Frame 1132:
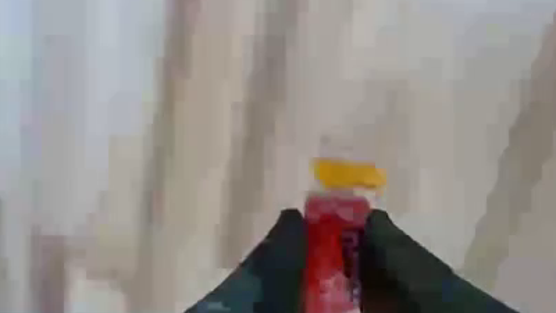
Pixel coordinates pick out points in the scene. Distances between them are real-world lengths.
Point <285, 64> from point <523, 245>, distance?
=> 12.5 centimetres
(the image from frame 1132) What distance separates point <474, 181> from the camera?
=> 18.2 centimetres
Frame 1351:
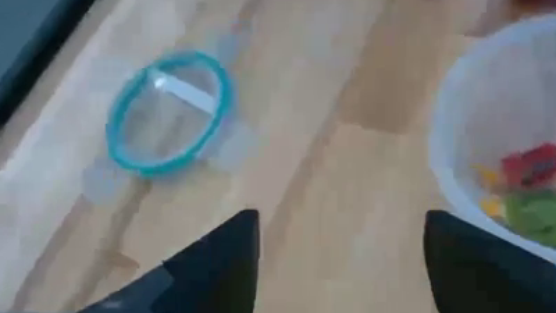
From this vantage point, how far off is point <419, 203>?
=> 24.6 centimetres
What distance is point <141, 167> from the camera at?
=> 31.6 centimetres
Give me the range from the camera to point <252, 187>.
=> 28.8 centimetres
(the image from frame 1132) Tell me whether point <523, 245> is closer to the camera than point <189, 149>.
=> yes
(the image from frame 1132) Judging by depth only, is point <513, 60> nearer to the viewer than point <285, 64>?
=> yes
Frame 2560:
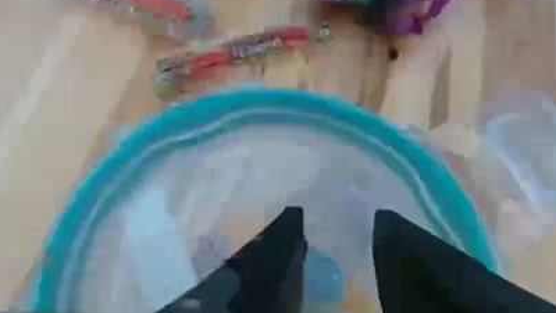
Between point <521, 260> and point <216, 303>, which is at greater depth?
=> point <521, 260>
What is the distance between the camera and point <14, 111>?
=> 20.7 centimetres
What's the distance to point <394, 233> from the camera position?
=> 8.9 centimetres
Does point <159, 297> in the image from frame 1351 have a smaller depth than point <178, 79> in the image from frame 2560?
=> yes
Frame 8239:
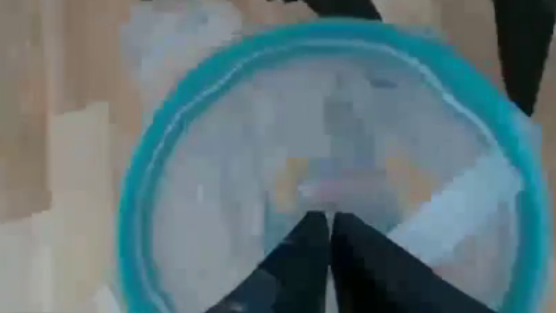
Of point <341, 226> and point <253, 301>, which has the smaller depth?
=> point <253, 301>
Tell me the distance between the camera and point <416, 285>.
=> 6.7 centimetres
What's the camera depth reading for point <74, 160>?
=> 26.5 centimetres
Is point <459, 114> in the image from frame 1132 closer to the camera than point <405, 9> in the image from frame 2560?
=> yes
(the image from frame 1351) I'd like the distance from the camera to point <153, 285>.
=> 6.9 centimetres
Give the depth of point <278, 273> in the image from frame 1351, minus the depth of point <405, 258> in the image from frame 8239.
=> 17.8 centimetres
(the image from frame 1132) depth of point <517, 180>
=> 17.6 centimetres
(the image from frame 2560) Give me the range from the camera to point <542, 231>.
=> 19.8 centimetres
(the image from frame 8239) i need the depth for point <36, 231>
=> 25.7 centimetres
